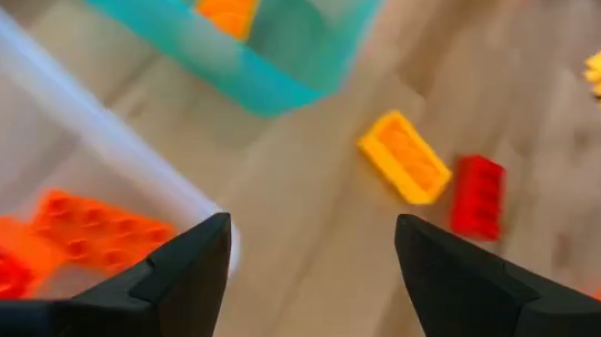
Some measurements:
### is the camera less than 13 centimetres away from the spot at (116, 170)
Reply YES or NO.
NO

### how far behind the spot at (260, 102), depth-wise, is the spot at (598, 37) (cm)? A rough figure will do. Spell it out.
Twenty-three centimetres

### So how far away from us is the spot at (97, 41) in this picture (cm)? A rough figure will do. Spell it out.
Twenty-one centimetres

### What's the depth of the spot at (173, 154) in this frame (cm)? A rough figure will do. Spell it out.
Twenty-two centimetres

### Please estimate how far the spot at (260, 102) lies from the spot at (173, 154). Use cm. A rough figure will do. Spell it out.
Six centimetres

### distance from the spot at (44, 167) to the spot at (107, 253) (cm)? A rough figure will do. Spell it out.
Six centimetres

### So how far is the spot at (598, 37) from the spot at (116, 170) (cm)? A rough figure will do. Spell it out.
Fifty-six centimetres

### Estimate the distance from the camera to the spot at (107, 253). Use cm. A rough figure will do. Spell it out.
Seventeen centimetres

